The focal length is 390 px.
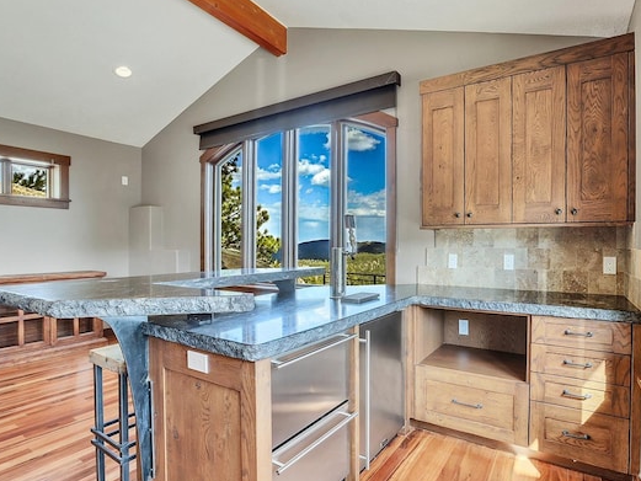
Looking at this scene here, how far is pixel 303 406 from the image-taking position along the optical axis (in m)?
1.58

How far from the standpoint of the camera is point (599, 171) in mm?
2121

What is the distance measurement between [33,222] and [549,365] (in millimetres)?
5332

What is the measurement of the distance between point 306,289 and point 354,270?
1.06 metres

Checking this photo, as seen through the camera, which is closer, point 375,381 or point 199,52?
point 375,381

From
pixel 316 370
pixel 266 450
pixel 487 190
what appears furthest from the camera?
pixel 487 190

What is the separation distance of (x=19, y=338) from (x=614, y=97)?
548cm

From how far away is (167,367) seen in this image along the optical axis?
1.58m

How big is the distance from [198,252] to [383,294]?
9.94ft

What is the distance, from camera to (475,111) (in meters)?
2.52

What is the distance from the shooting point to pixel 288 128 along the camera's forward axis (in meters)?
3.98

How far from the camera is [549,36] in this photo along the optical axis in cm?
255

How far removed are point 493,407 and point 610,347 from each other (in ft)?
2.27

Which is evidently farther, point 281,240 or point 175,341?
point 281,240

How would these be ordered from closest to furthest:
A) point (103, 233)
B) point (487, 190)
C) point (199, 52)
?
point (487, 190)
point (199, 52)
point (103, 233)

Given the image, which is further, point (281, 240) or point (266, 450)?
point (281, 240)

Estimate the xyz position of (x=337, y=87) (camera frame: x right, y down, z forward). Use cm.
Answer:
(16, -137, 354)

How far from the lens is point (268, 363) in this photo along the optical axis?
53.1 inches

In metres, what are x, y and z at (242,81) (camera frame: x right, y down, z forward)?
(-0.84, -1.74, 4.39)

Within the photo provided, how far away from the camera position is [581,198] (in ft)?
7.12

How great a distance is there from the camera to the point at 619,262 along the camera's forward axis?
2.31m

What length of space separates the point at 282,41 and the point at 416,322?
306 centimetres

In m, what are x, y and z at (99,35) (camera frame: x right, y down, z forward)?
(-2.02, -1.87, 3.72)
